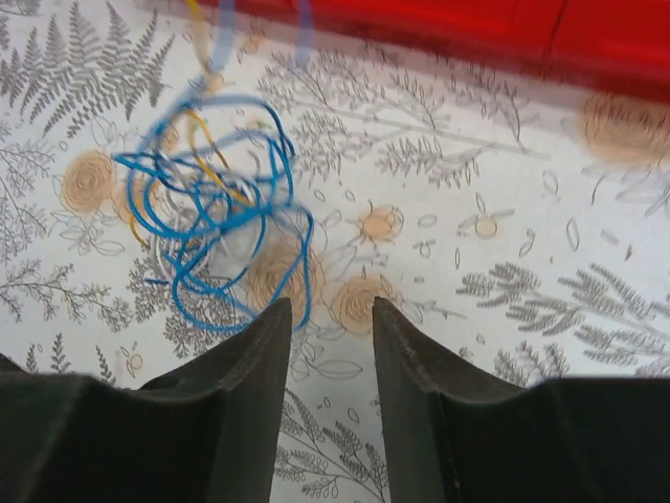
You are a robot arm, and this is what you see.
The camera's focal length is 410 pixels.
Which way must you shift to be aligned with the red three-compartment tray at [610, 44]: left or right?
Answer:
Right, as far as I can tell.
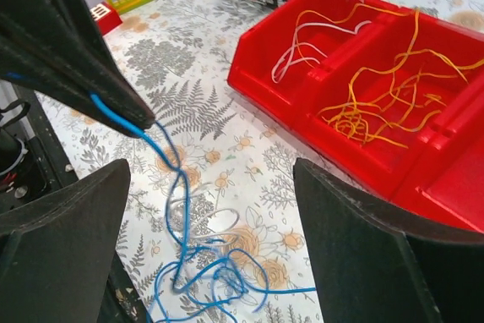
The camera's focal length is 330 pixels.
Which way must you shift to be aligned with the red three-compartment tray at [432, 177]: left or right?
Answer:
Right, as far as I can tell.
